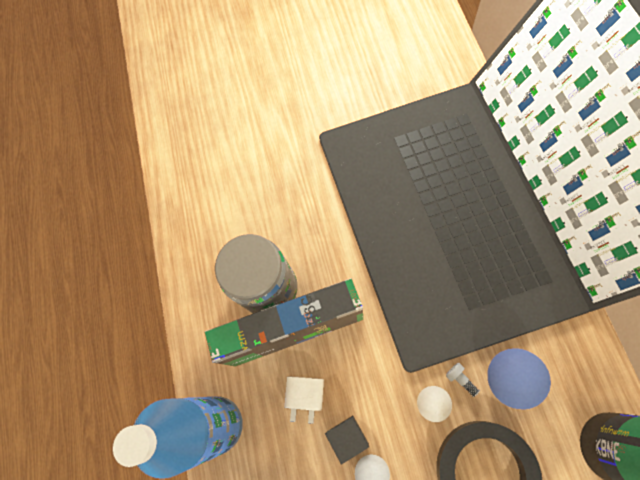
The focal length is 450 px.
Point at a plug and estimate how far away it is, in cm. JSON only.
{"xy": [304, 396], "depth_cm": 54.2}
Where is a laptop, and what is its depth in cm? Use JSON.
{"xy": [504, 187], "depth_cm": 61.2}
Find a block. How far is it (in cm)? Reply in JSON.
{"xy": [347, 439], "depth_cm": 51.2}
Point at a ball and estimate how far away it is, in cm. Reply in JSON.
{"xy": [372, 468], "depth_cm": 49.9}
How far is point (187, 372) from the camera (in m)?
0.589
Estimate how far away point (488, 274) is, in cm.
57.8
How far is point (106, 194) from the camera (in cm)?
139.7
